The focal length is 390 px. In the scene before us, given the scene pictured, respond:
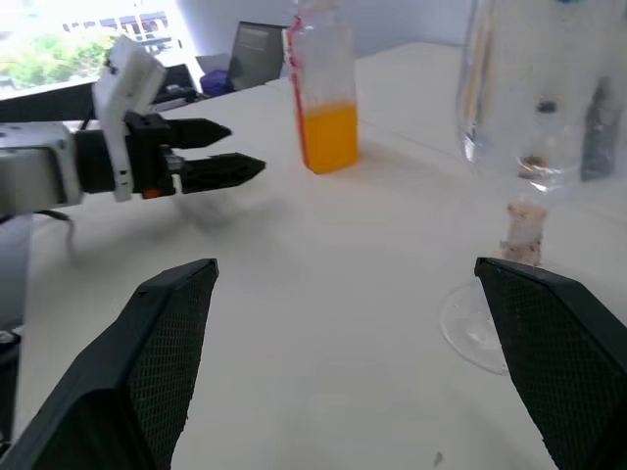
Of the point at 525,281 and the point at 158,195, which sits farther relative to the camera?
the point at 158,195

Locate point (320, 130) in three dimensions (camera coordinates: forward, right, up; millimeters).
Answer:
(368, 12, 101)

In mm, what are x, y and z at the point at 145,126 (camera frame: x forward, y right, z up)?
(290, -124, 83)

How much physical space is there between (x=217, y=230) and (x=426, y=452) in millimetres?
228

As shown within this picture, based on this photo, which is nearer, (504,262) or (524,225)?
(504,262)

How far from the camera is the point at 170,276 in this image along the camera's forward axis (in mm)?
84

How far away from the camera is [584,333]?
0.211 ft

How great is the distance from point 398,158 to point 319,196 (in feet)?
0.345

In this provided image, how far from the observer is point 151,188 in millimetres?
314

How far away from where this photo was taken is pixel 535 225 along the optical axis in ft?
0.529

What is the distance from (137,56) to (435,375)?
0.902 feet

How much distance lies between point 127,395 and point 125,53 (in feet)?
0.891

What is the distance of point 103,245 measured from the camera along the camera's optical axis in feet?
1.077

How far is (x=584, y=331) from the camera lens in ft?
0.212

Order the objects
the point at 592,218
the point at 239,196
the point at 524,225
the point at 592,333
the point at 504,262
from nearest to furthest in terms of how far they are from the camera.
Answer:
the point at 592,333 < the point at 504,262 < the point at 524,225 < the point at 592,218 < the point at 239,196

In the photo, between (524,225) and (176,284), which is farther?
(524,225)

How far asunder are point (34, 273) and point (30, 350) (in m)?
0.090

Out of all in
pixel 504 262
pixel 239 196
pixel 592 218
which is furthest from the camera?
pixel 239 196

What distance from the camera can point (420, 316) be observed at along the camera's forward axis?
0.734ft

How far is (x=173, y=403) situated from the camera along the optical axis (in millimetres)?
71

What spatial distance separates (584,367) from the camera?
0.064 m

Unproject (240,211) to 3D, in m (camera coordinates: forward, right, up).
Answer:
(0.348, -0.061, 0.023)

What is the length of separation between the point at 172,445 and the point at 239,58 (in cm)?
125.3
